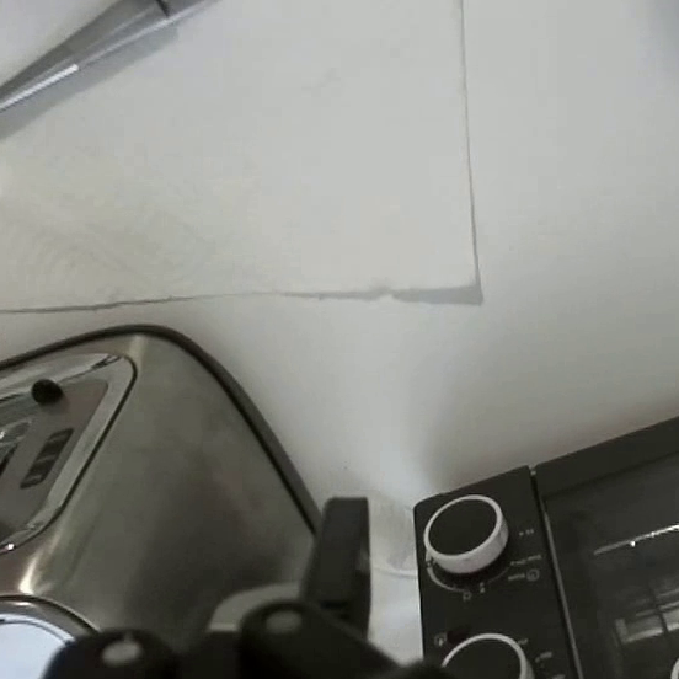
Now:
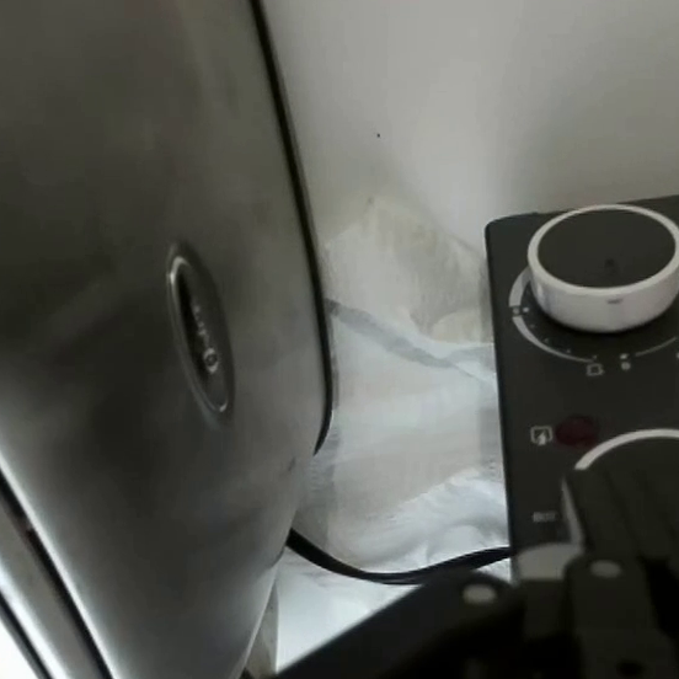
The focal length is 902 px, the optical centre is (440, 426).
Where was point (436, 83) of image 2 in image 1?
[369, 436]
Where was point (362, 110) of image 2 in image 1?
[333, 458]
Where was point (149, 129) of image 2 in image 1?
[220, 548]
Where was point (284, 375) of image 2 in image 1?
hidden
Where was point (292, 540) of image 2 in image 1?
out of view
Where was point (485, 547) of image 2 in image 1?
out of view
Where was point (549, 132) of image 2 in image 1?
[439, 445]
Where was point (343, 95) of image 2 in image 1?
[321, 454]
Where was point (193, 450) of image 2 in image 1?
out of view
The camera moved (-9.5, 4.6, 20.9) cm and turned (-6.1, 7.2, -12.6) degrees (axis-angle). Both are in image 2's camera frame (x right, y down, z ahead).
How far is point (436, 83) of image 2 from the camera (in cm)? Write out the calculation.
In image 1: (369, 436)
Lens distortion: small
Without the rotation = (369, 436) rotated by (6.1, -7.2, 12.6) degrees = (264, 311)
Disparity in y = 311 − 83 = 228 px
Pixels from centre = 311 − 426 = -115 px
Depth = (focal length × move down − pixels from centre × move ahead) / disparity = (902 × 4.6 − (-115) × 20.9) / 228 = (4149.2 − (-2403.5)) / 228 = 6552.7 / 228 = 28.7 cm
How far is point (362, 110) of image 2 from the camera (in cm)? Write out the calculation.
In image 1: (333, 458)
Lens distortion: small
Without the rotation = (333, 458) rotated by (6.1, -7.2, 12.6) degrees = (222, 325)
Disparity in y = 325 − 110 = 215 px
Pixels from centre = 325 − 426 = -101 px
Depth = (focal length × move down − pixels from centre × move ahead) / disparity = (902 × 4.6 − (-101) × 20.9) / 215 = (4149.2 − (-2110.9)) / 215 = 6260.1 / 215 = 29.1 cm
